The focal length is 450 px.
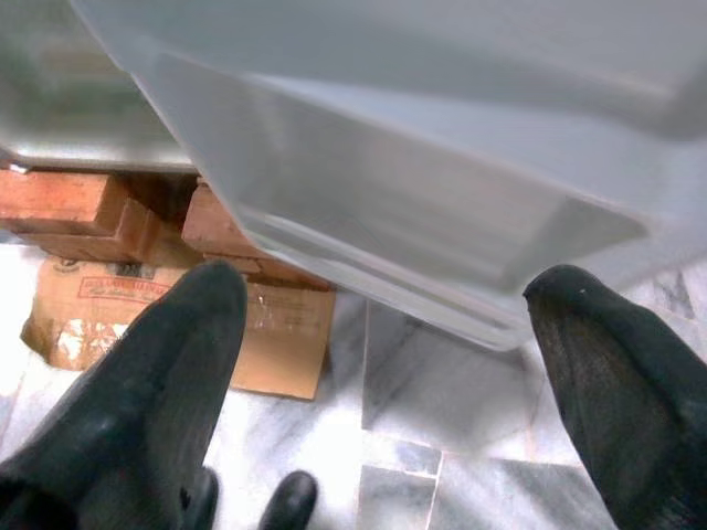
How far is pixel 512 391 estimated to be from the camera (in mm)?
715

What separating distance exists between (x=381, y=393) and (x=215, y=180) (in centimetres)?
46.3

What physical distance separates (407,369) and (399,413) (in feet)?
0.230

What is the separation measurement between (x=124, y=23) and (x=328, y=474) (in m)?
0.652

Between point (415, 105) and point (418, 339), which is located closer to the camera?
point (415, 105)

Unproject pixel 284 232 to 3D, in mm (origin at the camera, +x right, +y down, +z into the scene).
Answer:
(-70, -30, 451)

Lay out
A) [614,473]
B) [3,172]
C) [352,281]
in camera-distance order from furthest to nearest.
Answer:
[3,172] > [352,281] > [614,473]

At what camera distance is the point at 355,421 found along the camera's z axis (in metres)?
0.713

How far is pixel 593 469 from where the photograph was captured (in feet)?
0.258

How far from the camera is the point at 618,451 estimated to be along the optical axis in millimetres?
71

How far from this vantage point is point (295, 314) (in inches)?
29.98

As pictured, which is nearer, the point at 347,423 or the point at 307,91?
the point at 307,91

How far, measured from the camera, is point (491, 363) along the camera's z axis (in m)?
0.727

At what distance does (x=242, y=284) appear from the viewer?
96 mm

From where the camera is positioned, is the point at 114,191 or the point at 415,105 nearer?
the point at 415,105

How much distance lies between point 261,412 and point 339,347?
0.538 ft

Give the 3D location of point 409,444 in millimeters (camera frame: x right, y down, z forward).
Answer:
(86, 284, 699)

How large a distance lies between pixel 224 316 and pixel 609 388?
0.225 feet

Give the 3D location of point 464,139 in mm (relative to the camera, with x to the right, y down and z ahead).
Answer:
(50, -56, 201)

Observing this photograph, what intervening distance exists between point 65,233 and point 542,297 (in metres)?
0.801

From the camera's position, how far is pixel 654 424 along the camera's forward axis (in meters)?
0.062

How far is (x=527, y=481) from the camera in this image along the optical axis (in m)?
0.680

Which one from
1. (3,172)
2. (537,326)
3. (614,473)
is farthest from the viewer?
(3,172)
